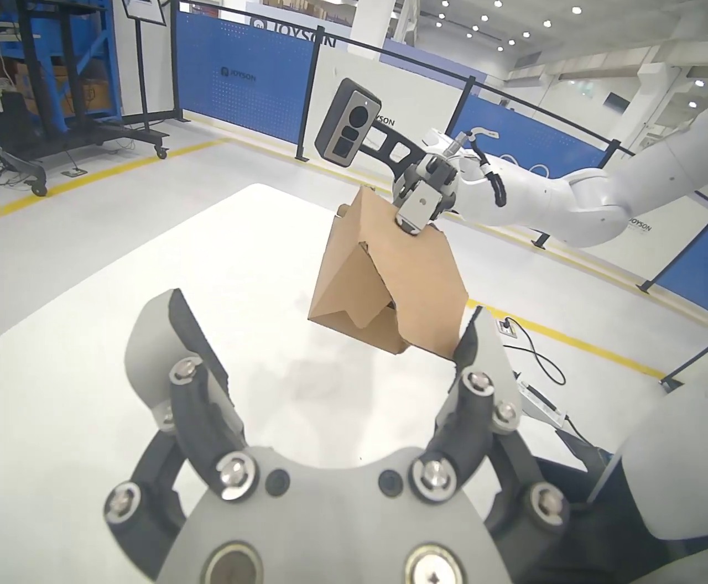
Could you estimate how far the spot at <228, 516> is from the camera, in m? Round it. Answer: 0.05m
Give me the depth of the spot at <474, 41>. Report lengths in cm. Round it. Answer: 451cm
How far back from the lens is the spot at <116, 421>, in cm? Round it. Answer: 24cm
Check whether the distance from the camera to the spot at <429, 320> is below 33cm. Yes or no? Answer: yes
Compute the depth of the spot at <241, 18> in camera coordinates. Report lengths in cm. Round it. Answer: 251cm
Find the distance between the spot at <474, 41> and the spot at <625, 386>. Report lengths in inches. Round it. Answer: 240in
